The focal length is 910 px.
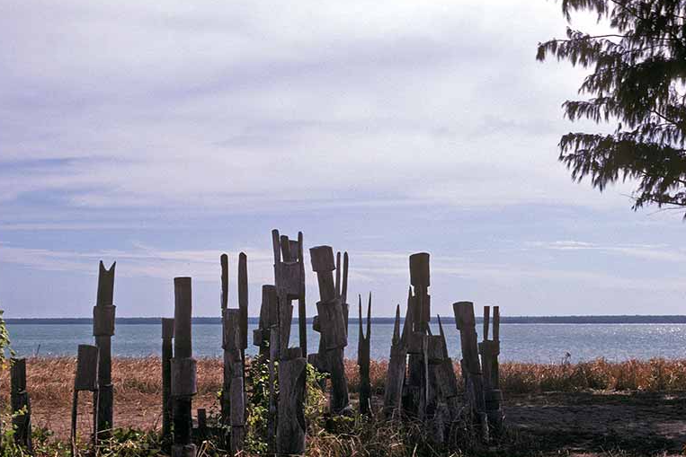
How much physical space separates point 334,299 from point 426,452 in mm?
1687

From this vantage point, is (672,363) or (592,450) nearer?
(592,450)

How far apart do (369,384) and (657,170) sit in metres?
8.11

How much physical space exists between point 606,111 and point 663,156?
1250mm

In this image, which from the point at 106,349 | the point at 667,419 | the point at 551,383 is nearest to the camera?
the point at 106,349

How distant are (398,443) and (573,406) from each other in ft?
17.3

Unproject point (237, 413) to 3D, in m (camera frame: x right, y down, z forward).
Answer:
(-0.89, 1.57, 7.67)

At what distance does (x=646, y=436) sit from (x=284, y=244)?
4.65m

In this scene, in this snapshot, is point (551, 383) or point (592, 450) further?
point (551, 383)

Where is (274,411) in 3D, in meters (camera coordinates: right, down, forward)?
(-0.61, 1.63, 8.05)

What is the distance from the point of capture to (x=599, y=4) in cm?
1601

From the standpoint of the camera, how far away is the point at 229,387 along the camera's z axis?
8.77 meters

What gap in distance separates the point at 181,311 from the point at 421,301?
2.71 metres

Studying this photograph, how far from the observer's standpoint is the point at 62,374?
14.5 meters

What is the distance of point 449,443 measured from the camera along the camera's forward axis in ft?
28.8

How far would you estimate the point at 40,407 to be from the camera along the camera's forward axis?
12439mm

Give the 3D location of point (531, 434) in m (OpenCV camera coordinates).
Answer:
(2.09, 2.28, 9.97)

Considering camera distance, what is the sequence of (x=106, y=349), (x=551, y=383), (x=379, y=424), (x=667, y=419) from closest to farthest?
(x=106, y=349) < (x=379, y=424) < (x=667, y=419) < (x=551, y=383)

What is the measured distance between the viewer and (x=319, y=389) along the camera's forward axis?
916 cm

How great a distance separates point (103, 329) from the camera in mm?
7083

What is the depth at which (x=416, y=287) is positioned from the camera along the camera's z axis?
9201 millimetres

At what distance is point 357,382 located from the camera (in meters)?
15.0
